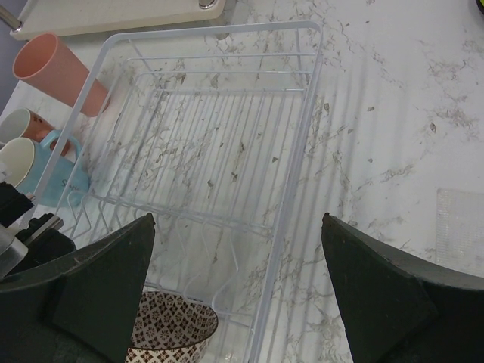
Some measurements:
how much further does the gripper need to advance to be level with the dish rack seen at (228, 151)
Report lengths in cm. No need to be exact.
Something like 23 cm.
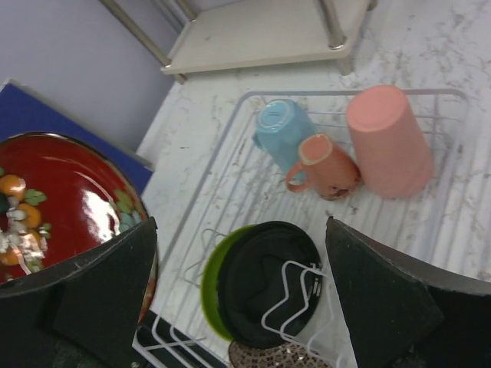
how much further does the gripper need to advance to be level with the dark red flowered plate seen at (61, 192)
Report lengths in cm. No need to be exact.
Something like 5 cm.
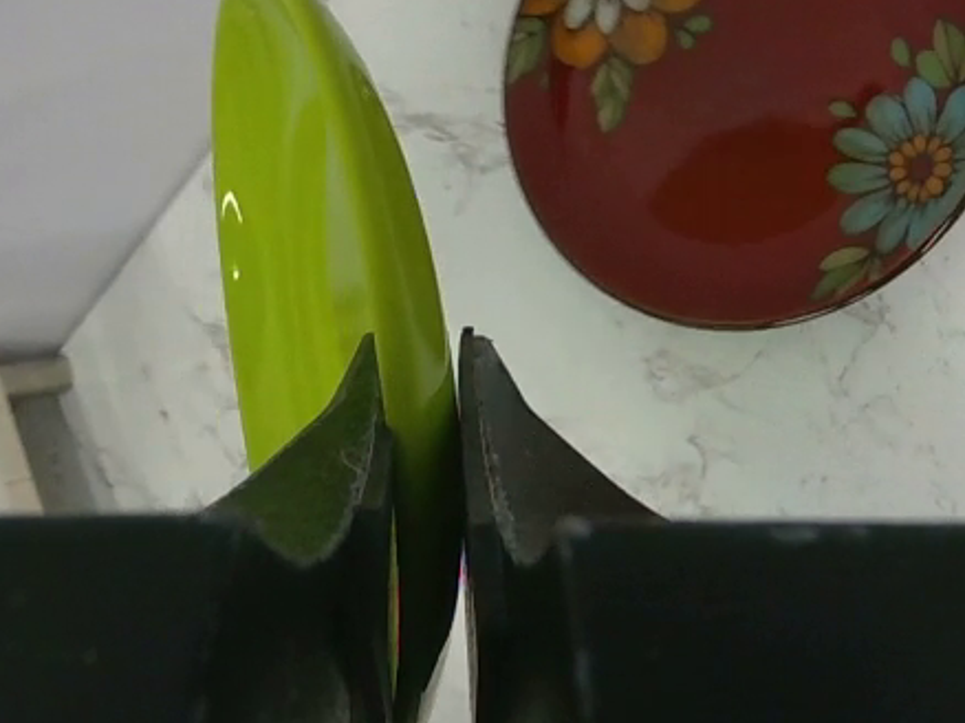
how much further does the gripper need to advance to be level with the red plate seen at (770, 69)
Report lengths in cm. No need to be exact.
Something like 13 cm.
